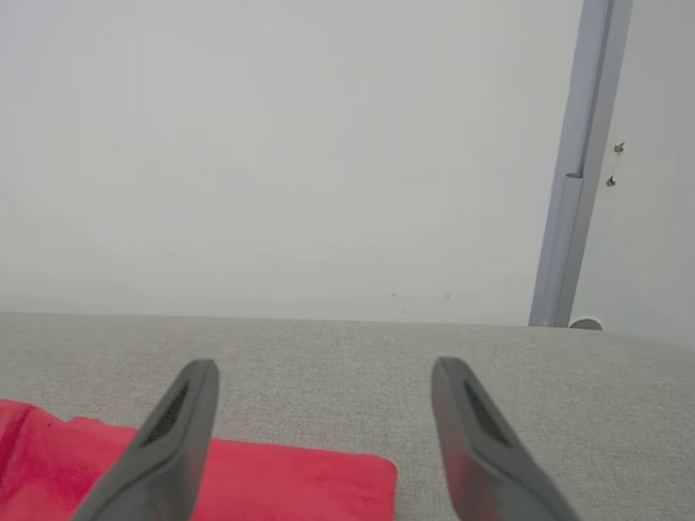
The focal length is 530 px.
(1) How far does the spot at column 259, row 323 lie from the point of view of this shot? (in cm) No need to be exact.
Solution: 48 centimetres
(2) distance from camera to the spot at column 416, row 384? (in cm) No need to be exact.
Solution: 38 centimetres
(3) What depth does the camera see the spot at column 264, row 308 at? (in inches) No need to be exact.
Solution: 27 inches
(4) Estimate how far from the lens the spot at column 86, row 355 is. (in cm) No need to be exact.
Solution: 42 centimetres
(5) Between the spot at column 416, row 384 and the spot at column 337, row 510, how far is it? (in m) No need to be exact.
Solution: 0.15 metres
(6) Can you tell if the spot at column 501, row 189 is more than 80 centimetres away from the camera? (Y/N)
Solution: N
